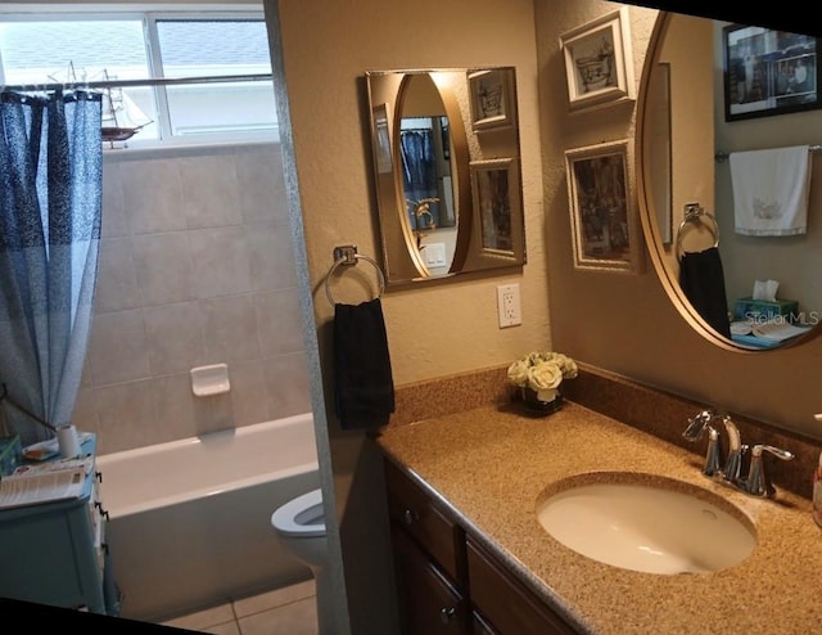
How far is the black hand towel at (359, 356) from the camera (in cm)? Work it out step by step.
Edges: (355, 304), (368, 429)
True size ≈ 31.4 cm
Size in the image = √((368 - 355)² + (429 - 304)²) = 126 px
Focal length ≈ 700 px
Depth = focal length × true size / size in the image = 700 × 31.4 / 126 = 174.4 cm
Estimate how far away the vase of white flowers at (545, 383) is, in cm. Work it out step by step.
Edges: (506, 375), (577, 375)
True size ≈ 18.7 cm
Size in the image = 577 - 506 = 71 px
Depth = focal length × true size / size in the image = 700 × 18.7 / 71 = 184.4 cm
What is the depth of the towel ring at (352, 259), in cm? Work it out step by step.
Edges: (335, 246), (334, 306)
True size ≈ 14.8 cm
Size in the image = √((335 - 334)² + (306 - 246)²) = 60 px
Depth = focal length × true size / size in the image = 700 × 14.8 / 60 = 172.7 cm
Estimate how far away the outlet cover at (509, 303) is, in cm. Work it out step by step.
Edges: (507, 284), (511, 327)
True size ≈ 12.3 cm
Size in the image = √((511 - 507)² + (327 - 284)²) = 43 px
Depth = focal length × true size / size in the image = 700 × 12.3 / 43 = 200.2 cm
